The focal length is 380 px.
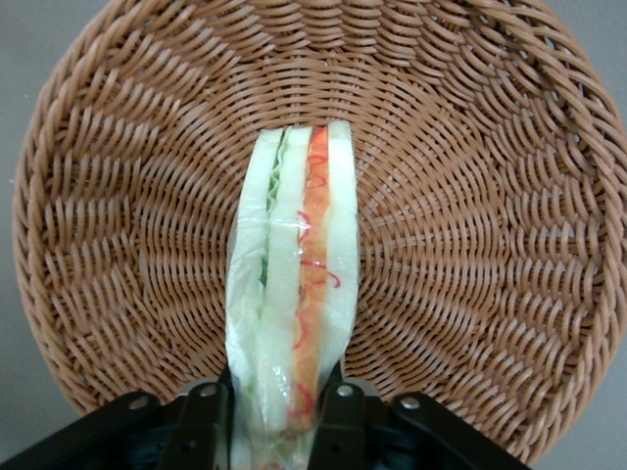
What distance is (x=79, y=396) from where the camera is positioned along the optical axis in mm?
195

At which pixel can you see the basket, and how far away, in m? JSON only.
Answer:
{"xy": [490, 245], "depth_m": 0.209}

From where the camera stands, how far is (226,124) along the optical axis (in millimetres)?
208

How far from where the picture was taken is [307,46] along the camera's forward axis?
0.201 metres

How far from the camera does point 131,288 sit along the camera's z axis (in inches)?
9.01

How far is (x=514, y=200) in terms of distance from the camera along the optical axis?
0.204 metres

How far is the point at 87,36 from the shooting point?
164 mm

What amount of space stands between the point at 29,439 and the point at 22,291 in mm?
147

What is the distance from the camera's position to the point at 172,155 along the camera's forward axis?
0.213 m

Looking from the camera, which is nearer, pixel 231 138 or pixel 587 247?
pixel 587 247

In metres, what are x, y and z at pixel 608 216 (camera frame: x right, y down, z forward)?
(0.126, -0.010, 0.162)

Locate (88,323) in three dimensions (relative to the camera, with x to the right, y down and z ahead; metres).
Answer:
(-0.124, 0.046, 0.206)

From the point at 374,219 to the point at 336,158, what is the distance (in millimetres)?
63

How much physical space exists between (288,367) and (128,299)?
5.66 inches

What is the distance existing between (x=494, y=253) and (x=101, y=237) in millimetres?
219

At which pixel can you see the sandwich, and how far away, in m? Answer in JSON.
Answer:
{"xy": [293, 294], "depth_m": 0.133}

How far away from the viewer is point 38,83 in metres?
0.223

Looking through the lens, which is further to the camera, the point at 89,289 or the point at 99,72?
the point at 89,289

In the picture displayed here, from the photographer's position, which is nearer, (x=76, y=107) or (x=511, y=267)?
(x=76, y=107)
